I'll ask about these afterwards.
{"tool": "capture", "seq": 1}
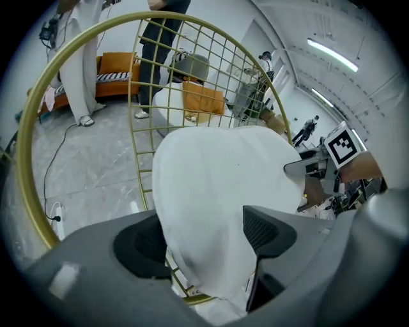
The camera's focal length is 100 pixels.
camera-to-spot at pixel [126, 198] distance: 18.2 inches
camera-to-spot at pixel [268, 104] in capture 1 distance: 144.8 inches
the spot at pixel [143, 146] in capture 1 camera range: 28.9 inches
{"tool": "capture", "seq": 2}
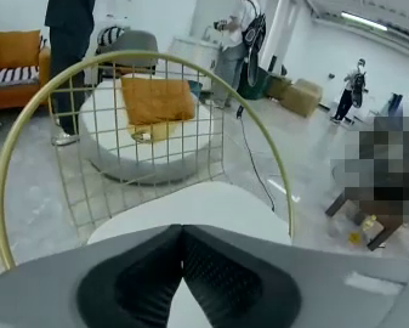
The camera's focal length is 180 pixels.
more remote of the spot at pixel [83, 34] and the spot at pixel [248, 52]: the spot at pixel [248, 52]
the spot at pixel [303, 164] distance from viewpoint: 72.5 inches
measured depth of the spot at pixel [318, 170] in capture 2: 72.4 inches
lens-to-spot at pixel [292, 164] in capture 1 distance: 8.0 inches
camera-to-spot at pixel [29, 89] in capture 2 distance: 36.0 inches
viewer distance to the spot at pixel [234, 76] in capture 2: 89.0 inches
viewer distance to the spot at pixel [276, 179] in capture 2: 58.2 inches
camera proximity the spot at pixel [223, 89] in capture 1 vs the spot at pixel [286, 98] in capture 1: the spot at pixel [223, 89] in capture 1
